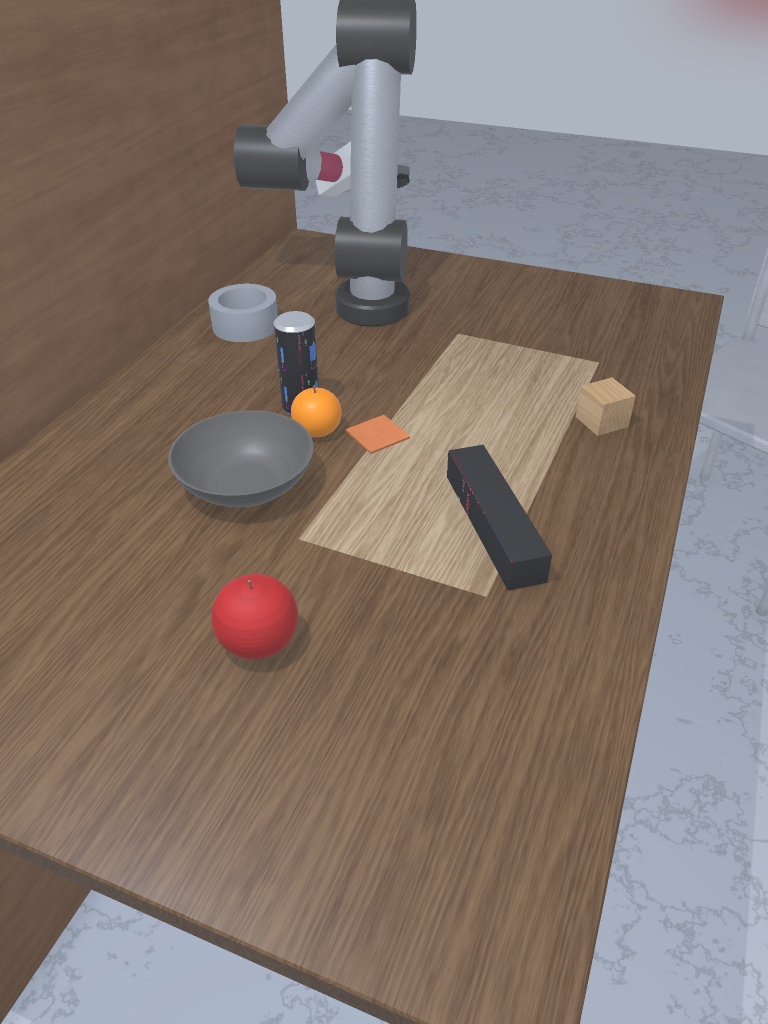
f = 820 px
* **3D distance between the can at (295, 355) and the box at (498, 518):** 356 mm.
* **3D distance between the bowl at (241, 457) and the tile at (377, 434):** 180 mm.
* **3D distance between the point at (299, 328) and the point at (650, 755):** 1212 mm.
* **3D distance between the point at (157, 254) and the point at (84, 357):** 213 mm.
